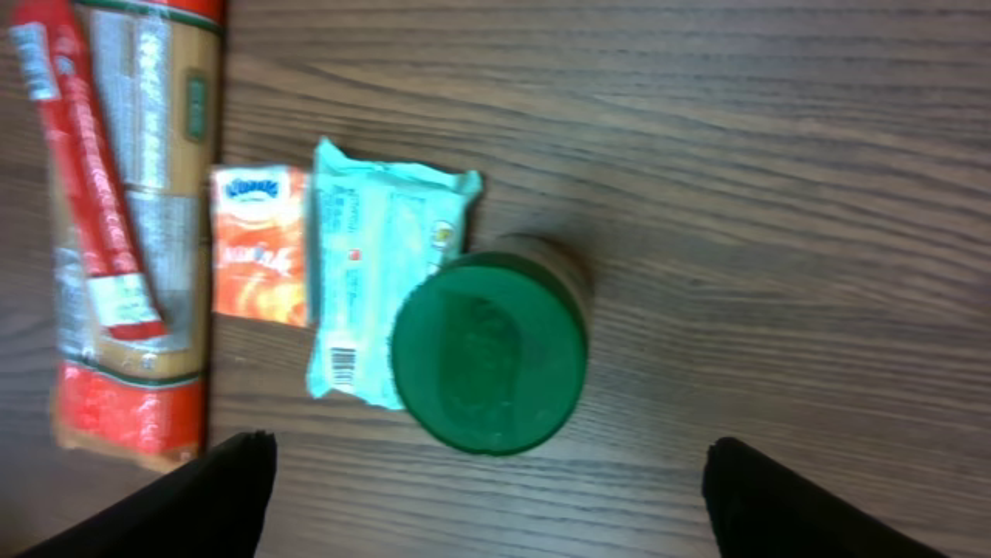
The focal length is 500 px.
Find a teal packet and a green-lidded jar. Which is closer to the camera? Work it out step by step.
Teal packet: at (387, 210), depth ≈ 21.7 cm
Green-lidded jar: at (490, 334), depth ≈ 16.0 cm
Depths: 16.0 < 21.7
Closer to the camera: green-lidded jar
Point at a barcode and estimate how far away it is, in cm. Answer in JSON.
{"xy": [342, 355], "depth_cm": 24.2}
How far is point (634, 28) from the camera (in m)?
0.21
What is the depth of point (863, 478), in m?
0.22
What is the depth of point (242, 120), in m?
0.25
